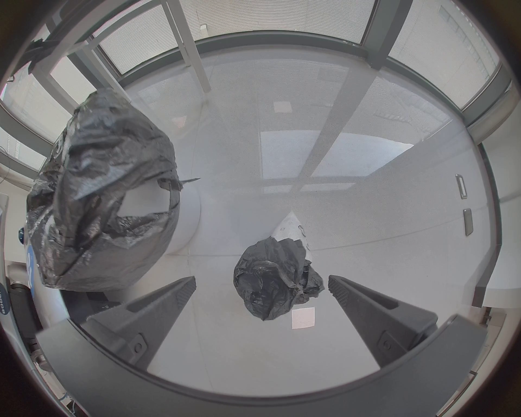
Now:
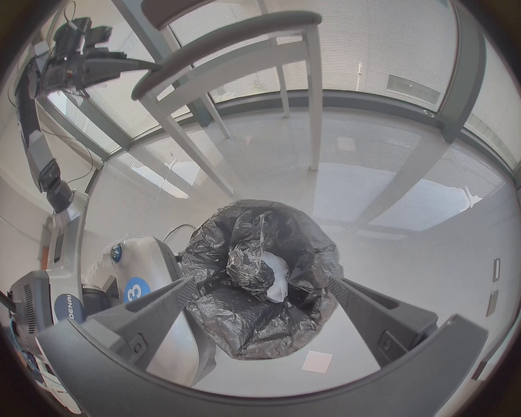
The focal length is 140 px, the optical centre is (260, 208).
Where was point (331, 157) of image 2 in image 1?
[229, 84]
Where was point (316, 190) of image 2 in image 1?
[210, 115]
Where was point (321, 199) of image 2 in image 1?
[215, 122]
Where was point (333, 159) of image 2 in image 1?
[231, 84]
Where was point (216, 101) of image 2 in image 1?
[122, 71]
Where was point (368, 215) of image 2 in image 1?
[274, 125]
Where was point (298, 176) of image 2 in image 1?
[191, 108]
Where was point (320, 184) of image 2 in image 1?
[215, 108]
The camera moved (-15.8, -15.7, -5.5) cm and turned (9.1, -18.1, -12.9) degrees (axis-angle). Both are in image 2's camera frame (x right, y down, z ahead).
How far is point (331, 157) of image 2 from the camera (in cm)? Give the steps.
Match in image 1: (229, 84)
Lens distortion: too large to triangulate
Depth by eye: about 48.3 cm
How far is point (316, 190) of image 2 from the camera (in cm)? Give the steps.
Match in image 1: (210, 115)
Lens distortion: too large to triangulate
Depth by eye: about 45.2 cm
